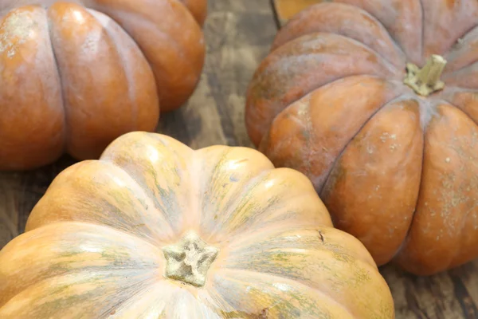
The dried pumpkin stem located at x=190, y=260 is roughly 3.5 cm across.
